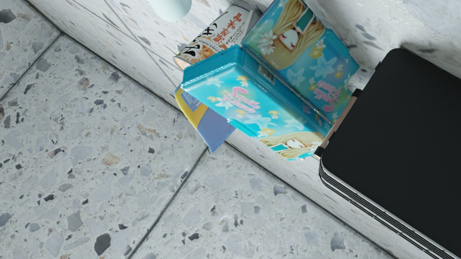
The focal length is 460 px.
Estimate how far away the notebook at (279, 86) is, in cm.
70.4
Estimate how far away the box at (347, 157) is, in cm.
85.5
